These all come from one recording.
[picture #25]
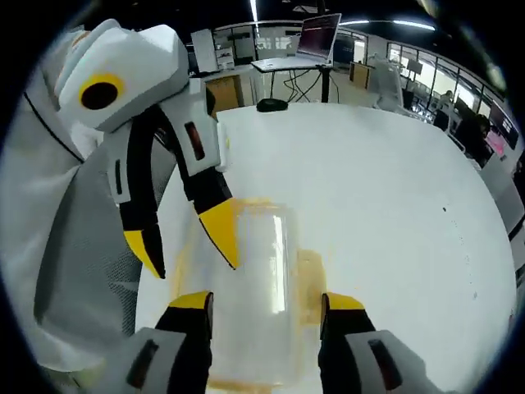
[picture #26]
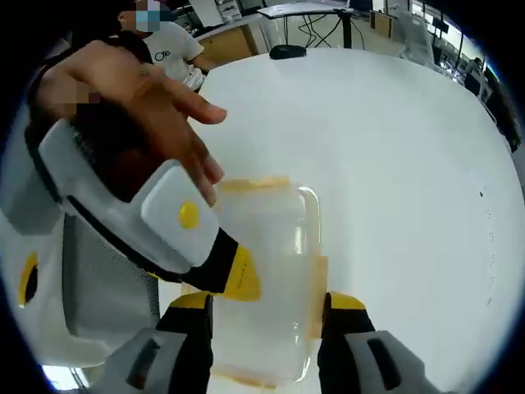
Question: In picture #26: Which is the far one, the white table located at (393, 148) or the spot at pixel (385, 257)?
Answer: When the white table located at (393, 148) and the spot at pixel (385, 257) are compared by camera distance, the farther is the white table located at (393, 148).

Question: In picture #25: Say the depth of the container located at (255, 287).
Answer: The depth of the container located at (255, 287) is 19.4 centimetres.

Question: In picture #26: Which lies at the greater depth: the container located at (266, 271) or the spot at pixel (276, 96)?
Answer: Of the container located at (266, 271) and the spot at pixel (276, 96), the more remote from the camera is the spot at pixel (276, 96).

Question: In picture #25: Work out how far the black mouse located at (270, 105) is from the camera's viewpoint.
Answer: The distance from the camera to the black mouse located at (270, 105) is 47.6 centimetres.

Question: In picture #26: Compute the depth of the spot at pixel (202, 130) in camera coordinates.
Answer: The distance from the camera to the spot at pixel (202, 130) is 29.4 centimetres.

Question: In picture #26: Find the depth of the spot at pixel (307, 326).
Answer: The range from the camera to the spot at pixel (307, 326) is 15.7 centimetres.

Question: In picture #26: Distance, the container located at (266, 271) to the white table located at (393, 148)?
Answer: The actual distance between the container located at (266, 271) and the white table located at (393, 148) is close to 24.8 centimetres.

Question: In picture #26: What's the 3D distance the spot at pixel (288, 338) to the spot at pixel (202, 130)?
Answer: distance from the spot at pixel (288, 338) to the spot at pixel (202, 130) is roughly 36.2 centimetres

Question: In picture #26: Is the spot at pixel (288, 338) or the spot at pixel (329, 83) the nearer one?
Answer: Of the spot at pixel (288, 338) and the spot at pixel (329, 83), the camera is closer to the spot at pixel (288, 338).

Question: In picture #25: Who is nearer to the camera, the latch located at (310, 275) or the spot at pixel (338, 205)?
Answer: In the depth comparison of the latch located at (310, 275) and the spot at pixel (338, 205), the closer one is the latch located at (310, 275).

